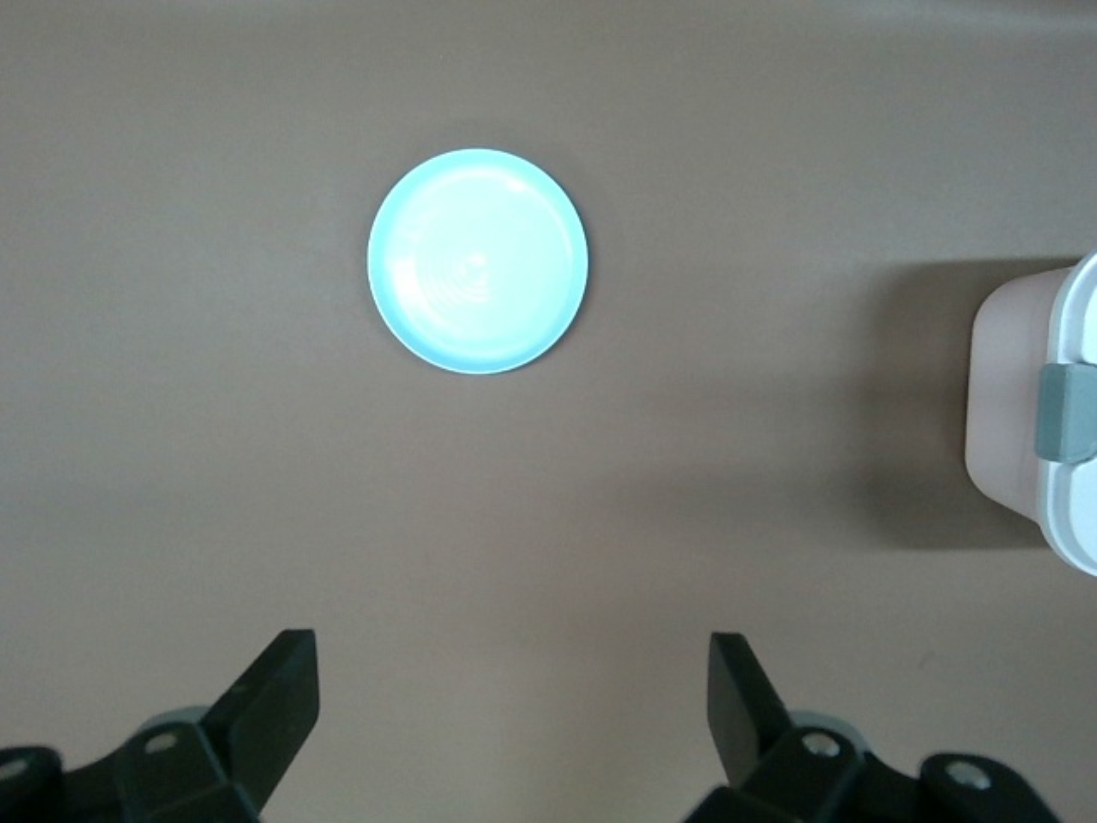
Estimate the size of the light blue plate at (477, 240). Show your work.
Real span: about 18.5 cm
Edges: (477, 150), (477, 372)
Span in the image = 372 - 150 = 222 px
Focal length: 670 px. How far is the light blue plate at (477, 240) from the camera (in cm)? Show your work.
Depth = focal length * real span / span in the image = 670 * 18.5 / 222 = 55.8 cm
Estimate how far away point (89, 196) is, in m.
0.573
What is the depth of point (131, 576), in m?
0.619
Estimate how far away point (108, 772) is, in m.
0.103
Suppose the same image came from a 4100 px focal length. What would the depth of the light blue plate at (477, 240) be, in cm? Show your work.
Depth = focal length * real span / span in the image = 4100 * 18.5 / 222 = 341.7 cm
